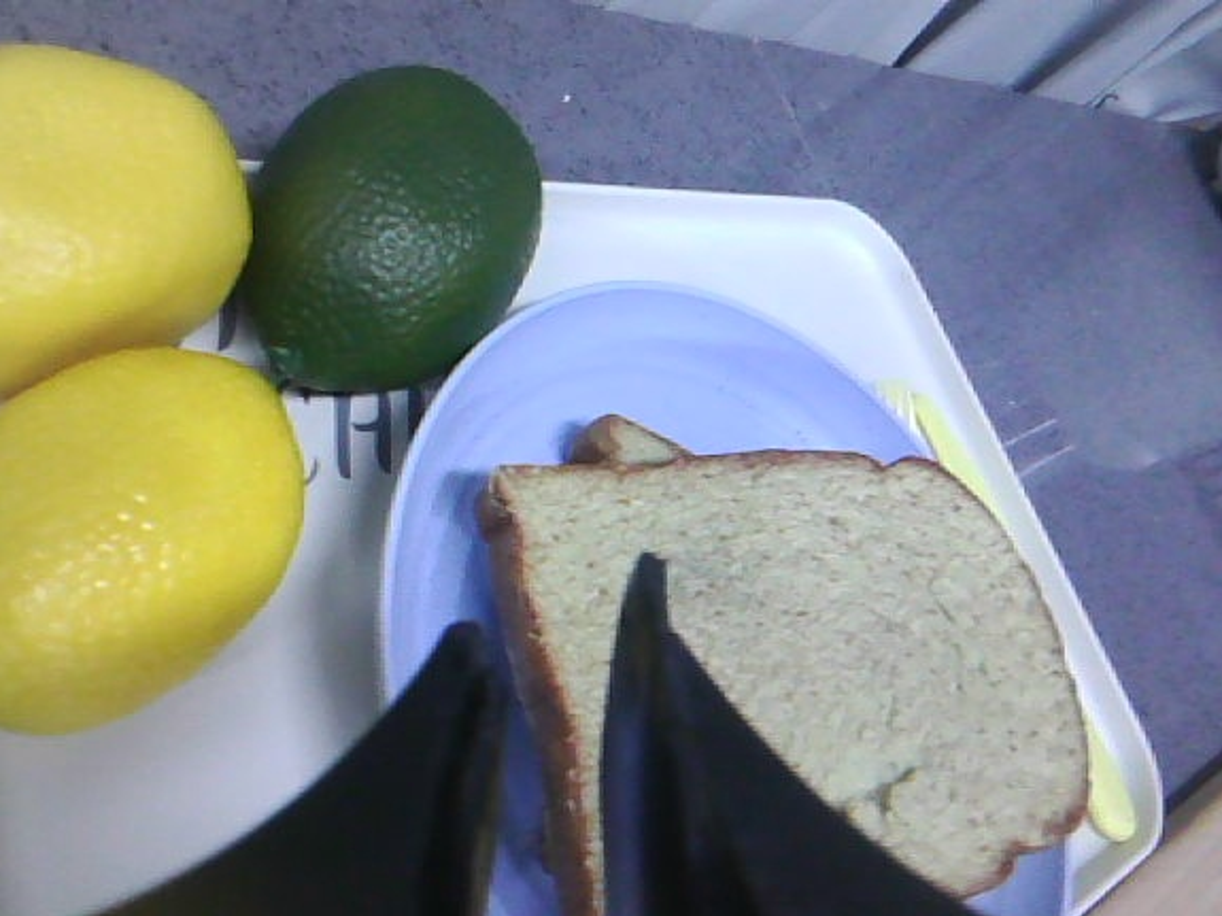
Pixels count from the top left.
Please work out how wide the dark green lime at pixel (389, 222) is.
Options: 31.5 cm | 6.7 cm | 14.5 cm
6.7 cm
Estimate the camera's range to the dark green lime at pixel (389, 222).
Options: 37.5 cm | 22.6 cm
22.6 cm
